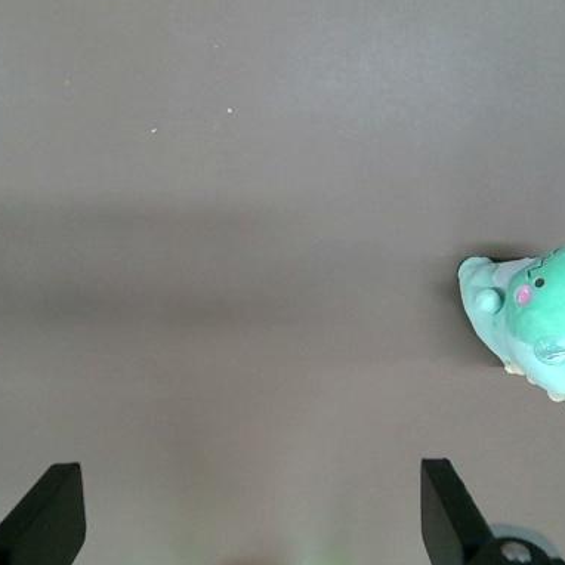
The plush toy located at (558, 312) is located 361 mm from the end effector's fingertips.
